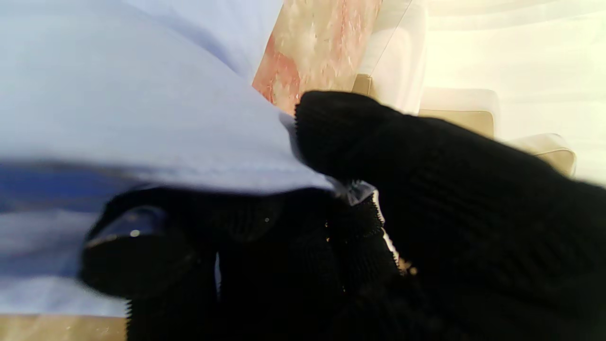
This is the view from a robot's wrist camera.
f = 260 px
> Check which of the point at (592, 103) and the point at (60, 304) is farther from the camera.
point at (592, 103)
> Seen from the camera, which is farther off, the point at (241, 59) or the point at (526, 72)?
point at (526, 72)
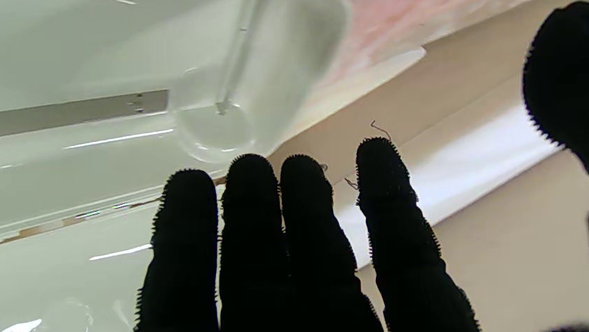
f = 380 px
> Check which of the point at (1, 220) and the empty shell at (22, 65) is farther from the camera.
point at (1, 220)
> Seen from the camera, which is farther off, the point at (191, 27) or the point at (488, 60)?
point at (488, 60)
